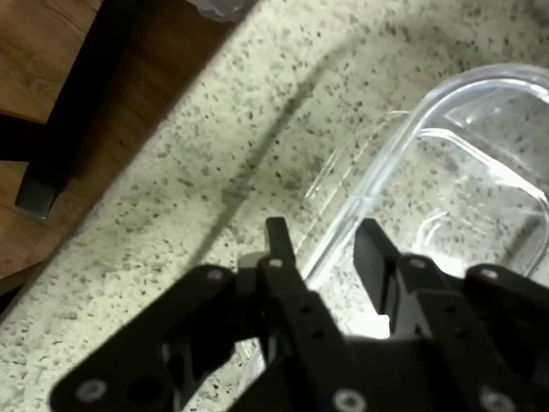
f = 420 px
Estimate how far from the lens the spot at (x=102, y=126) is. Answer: ~102.4 cm.
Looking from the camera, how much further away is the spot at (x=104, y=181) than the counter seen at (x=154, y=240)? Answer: ~81.9 cm.
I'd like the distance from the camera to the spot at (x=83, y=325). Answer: ~21.3 cm.
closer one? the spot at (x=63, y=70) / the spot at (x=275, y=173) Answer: The spot at (x=275, y=173).
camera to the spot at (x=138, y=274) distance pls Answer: ~21.4 cm.
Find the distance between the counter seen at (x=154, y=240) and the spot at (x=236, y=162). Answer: ~5.8 cm.
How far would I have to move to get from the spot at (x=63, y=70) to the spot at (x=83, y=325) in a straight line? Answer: ~98.5 cm.
